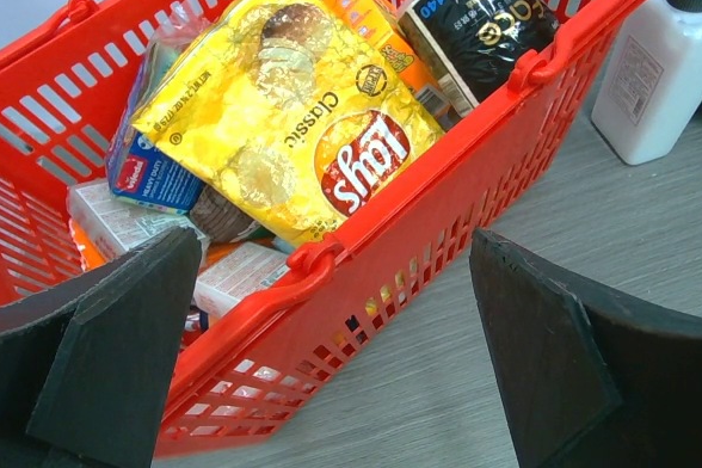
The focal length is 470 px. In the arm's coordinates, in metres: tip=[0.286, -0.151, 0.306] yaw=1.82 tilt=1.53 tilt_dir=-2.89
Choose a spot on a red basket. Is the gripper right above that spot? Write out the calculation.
Red basket: at (462, 146)
Where the gripper would land: (403, 418)
Offset right in the image ≈ 0.054 m
Offset up in the image ≈ 0.078 m
Image right, in the arm's axes = (cos(yaw), sin(yaw)) = (cos(1.82), sin(1.82)) = (-0.247, 0.969)
Image up, in the arm's axes = (-sin(yaw), cos(yaw)) = (-0.969, -0.247)
Move = offset right × image right + offset up × image up = 0.054 × (-0.247, 0.969) + 0.078 × (-0.969, -0.247) = (-0.089, 0.033) m
Goal = tip + move = (0.286, -0.151) + (-0.089, 0.033) = (0.197, -0.118) m
Distance to move = √((-0.089)² + 0.033²) = 0.095 m
Lined up (within 0.02 m)? 0.095 ≥ 0.02, so no
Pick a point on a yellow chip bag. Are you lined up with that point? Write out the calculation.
Yellow chip bag: at (295, 110)
Where the gripper would land: (403, 418)
Offset right in the image ≈ -0.052 m
Offset up in the image ≈ 0.185 m
Image right, in the arm's axes = (cos(yaw), sin(yaw)) = (cos(1.82), sin(1.82)) = (-0.247, 0.969)
Image up, in the arm's axes = (-sin(yaw), cos(yaw)) = (-0.969, -0.247)
Move = offset right × image right + offset up × image up = -0.052 × (-0.247, 0.969) + 0.185 × (-0.969, -0.247) = (-0.166, -0.096) m
Goal = tip + move = (0.286, -0.151) + (-0.166, -0.096) = (0.120, -0.247) m
Distance to move = √((-0.166)² + (-0.096)²) = 0.192 m
Lined up (within 0.02 m)? 0.192 ≥ 0.02, so no
